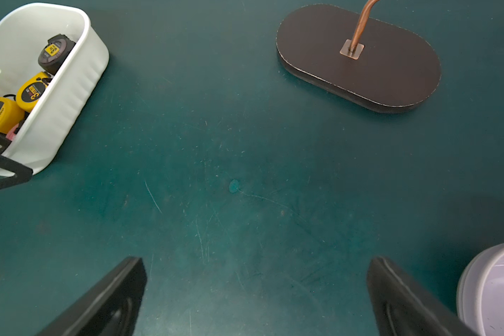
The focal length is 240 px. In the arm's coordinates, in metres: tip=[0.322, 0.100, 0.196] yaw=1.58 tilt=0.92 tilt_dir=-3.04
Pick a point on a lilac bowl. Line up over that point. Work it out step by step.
Lilac bowl: at (477, 283)
Where the gripper would land: (272, 265)
Offset right in the image ≈ 0.159 m
Offset up in the image ≈ -0.009 m
Image right, in the arm's axes = (cos(yaw), sin(yaw)) = (cos(1.58), sin(1.58)) = (-0.009, 1.000)
Image up, in the arm's axes = (-sin(yaw), cos(yaw)) = (-1.000, -0.009)
Move = offset right × image right + offset up × image up = 0.159 × (-0.009, 1.000) + (-0.009) × (-1.000, -0.009) = (0.008, 0.159) m
Target = tip + move = (0.322, 0.100) + (0.008, 0.159) = (0.330, 0.259) m
Distance to move = √(0.008² + 0.159²) = 0.159 m
Already lined up (within 0.02 m)? 0.159 ≥ 0.02, so no
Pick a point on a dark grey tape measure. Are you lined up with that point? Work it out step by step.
Dark grey tape measure: at (55, 51)
Where the gripper would land: (272, 265)
Offset right in the image ≈ -0.305 m
Offset up in the image ≈ 0.259 m
Image right, in the arm's axes = (cos(yaw), sin(yaw)) = (cos(1.58), sin(1.58)) = (-0.009, 1.000)
Image up, in the arm's axes = (-sin(yaw), cos(yaw)) = (-1.000, -0.009)
Move = offset right × image right + offset up × image up = -0.305 × (-0.009, 1.000) + 0.259 × (-1.000, -0.009) = (-0.256, -0.307) m
Target = tip + move = (0.322, 0.100) + (-0.256, -0.307) = (0.066, -0.207) m
Distance to move = √((-0.256)² + (-0.307)²) = 0.400 m
Lined up (within 0.02 m)? 0.400 ≥ 0.02, so no
